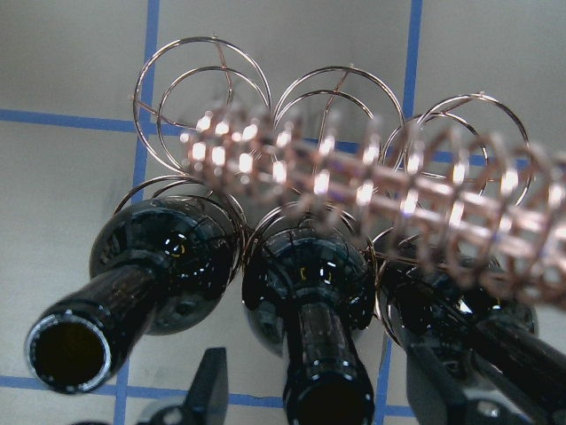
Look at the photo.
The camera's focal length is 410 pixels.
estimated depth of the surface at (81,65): 14 in.
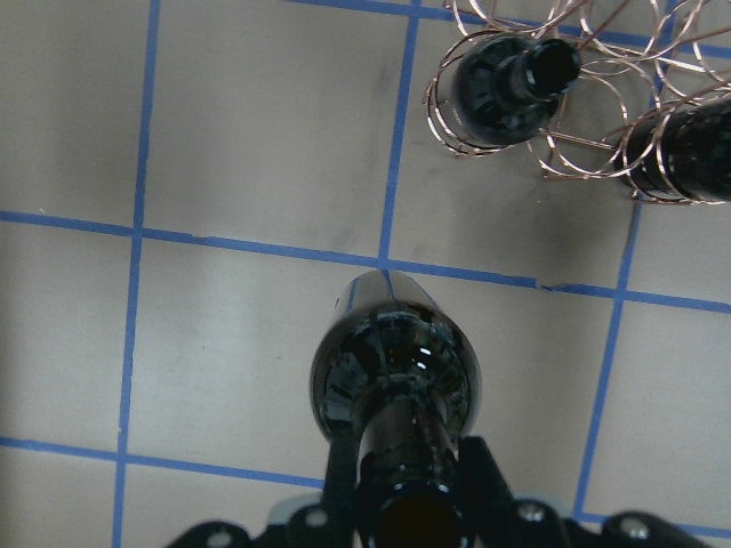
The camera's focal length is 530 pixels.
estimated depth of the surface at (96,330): 21 in.
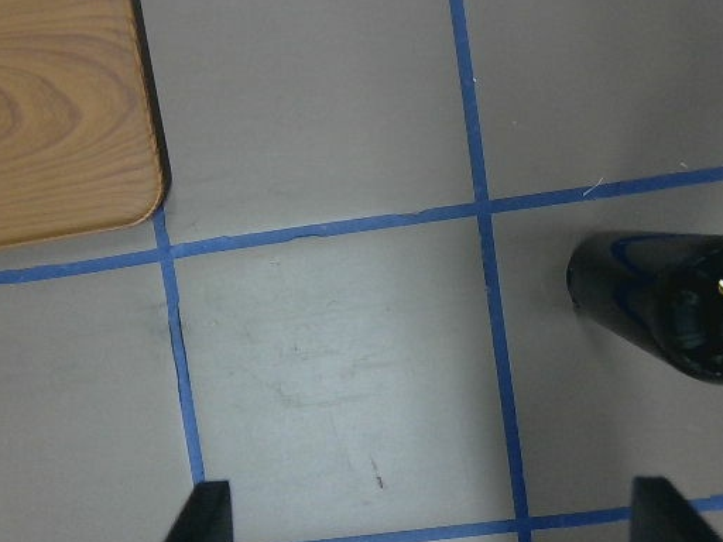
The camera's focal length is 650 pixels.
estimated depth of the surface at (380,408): 19 in.
